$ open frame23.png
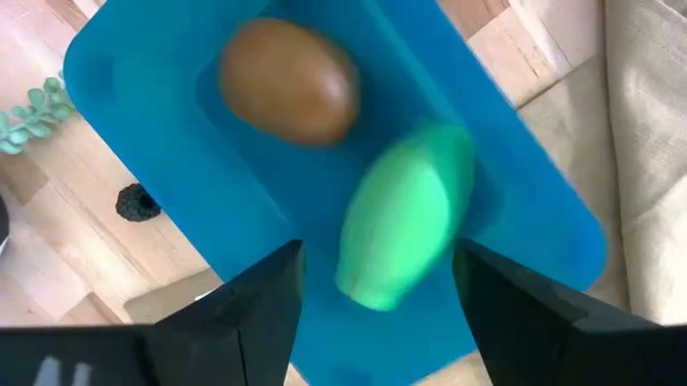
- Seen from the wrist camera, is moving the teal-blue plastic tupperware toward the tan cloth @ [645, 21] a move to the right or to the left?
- right
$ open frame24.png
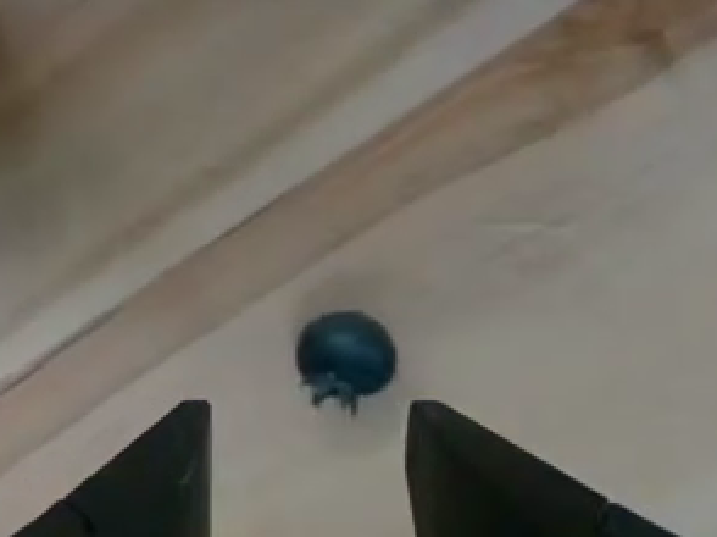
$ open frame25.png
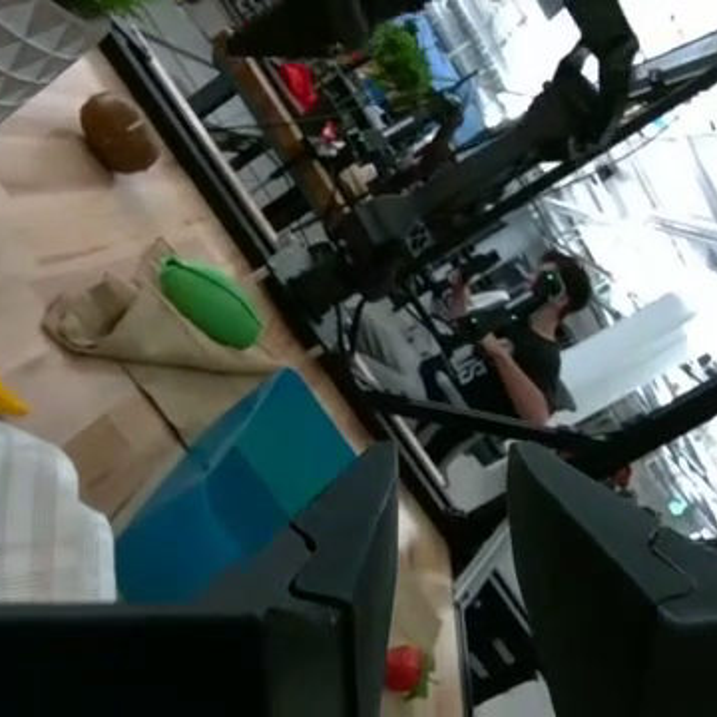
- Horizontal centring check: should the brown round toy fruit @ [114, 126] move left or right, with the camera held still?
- right
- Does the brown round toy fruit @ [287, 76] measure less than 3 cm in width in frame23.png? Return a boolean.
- false
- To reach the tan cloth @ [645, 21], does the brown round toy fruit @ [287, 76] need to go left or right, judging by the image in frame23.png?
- right
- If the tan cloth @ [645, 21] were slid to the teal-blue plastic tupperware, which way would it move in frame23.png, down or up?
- down
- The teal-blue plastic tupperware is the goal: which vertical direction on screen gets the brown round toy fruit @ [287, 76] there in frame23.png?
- down
